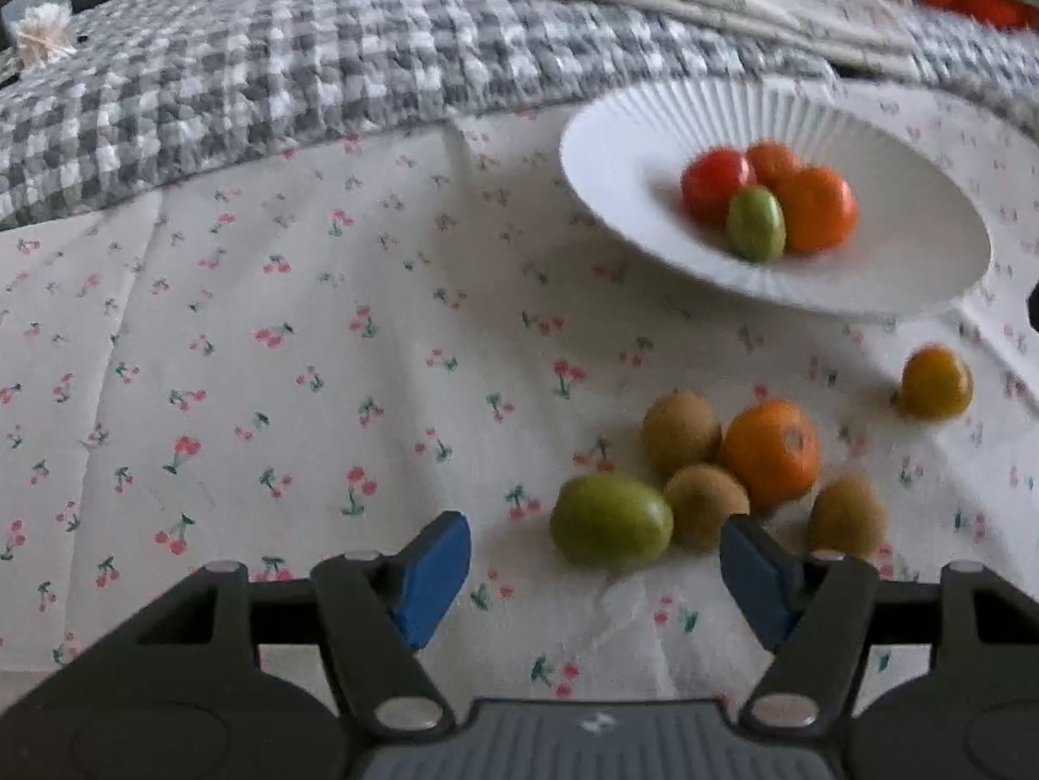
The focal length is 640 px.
### How wide must the gripper open to fit around the green fruit at pixel (611, 520) (centimetres)? Roughly is fine. Reply in plain English.
Roughly 3 centimetres.

### Farther one, the cherry-print cloth or the green fruit at pixel (611, 520)? Reply in plain English.
Probably the cherry-print cloth.

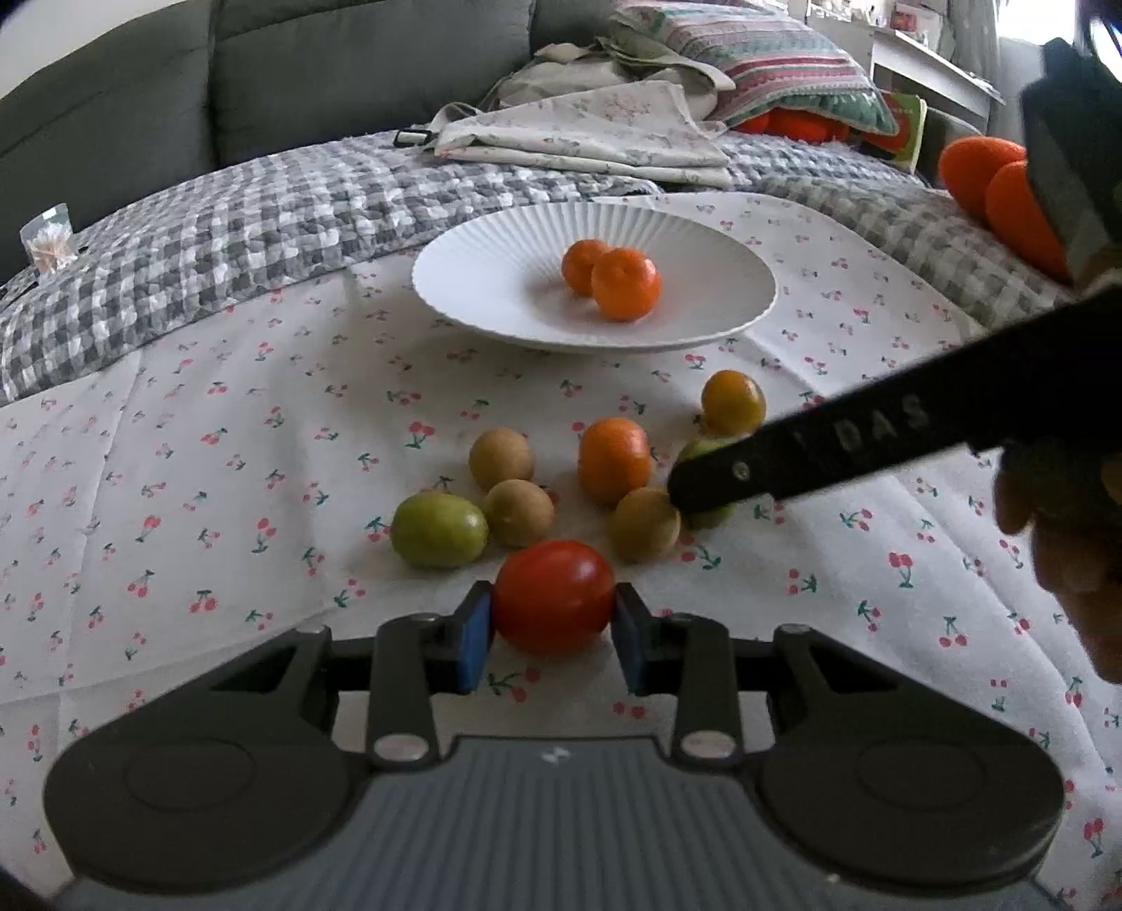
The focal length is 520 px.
### Farther one, the grey checked blanket at pixel (239, 232) or the red tomato? Reply in plain English.
Probably the grey checked blanket.

